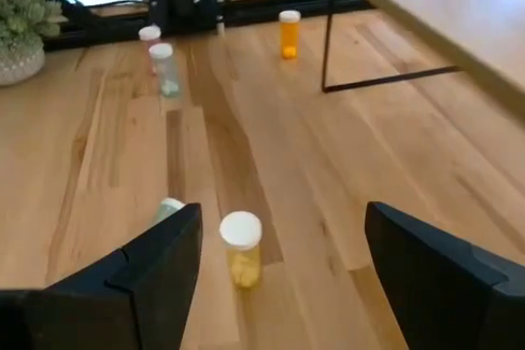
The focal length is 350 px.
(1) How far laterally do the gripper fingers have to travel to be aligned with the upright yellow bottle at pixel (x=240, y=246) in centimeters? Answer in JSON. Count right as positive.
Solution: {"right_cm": -2.0}
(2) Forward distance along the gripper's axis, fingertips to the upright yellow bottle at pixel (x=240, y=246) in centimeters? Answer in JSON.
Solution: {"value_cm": 8.6}
